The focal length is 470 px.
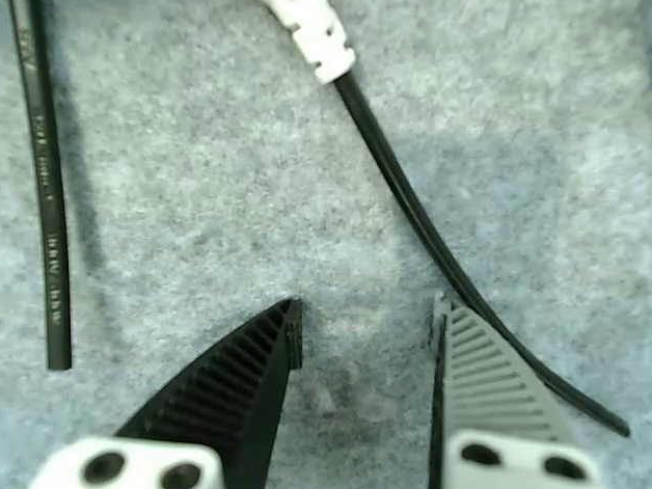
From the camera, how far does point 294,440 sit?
0.463 feet

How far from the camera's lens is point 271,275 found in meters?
0.12

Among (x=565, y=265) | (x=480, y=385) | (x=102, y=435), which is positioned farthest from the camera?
(x=102, y=435)

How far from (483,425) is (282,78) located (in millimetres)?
78

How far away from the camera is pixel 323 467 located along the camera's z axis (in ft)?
0.48

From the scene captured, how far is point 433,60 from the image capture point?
0.10 metres

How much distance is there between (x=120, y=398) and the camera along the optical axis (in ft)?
0.44

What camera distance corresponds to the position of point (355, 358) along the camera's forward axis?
0.13m

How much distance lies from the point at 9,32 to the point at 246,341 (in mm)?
82

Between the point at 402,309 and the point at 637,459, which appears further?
the point at 637,459

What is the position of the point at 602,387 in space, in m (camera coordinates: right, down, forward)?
(0.077, 0.040, 0.131)

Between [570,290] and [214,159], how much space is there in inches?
3.66

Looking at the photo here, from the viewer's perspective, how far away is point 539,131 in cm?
10.3

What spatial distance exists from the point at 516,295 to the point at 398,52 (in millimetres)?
66

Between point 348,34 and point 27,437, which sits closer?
point 348,34

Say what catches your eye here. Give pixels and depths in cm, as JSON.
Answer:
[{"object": "plug", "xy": [308, 29], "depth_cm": 8.7}, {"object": "carpet", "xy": [192, 191], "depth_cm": 11.0}]

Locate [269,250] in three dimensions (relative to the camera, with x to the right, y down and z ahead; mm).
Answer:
(-14, 2, 115)

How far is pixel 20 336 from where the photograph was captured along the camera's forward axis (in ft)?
0.42
